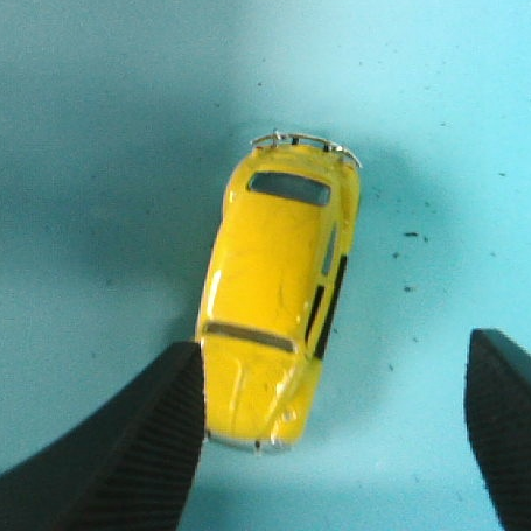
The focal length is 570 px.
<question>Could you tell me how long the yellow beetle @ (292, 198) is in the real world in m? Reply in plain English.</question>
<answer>End to end, the yellow beetle @ (292, 198) spans about 0.113 m.</answer>
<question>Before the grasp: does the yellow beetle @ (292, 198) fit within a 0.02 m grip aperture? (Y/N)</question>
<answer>N</answer>
